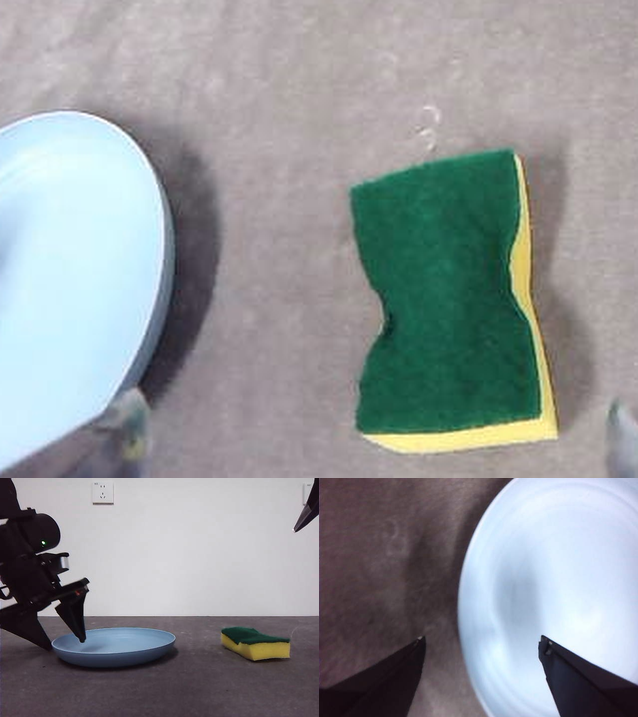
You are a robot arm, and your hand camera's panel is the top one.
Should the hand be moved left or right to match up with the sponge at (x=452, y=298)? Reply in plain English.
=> In this image, the sponge at (x=452, y=298) sits on the gripper's right.
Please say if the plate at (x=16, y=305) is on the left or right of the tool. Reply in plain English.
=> For alignment with the plate at (x=16, y=305), the direction of travel is left.
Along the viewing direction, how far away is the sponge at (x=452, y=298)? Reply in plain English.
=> The sponge at (x=452, y=298) sits 296 millimetres from the camera.
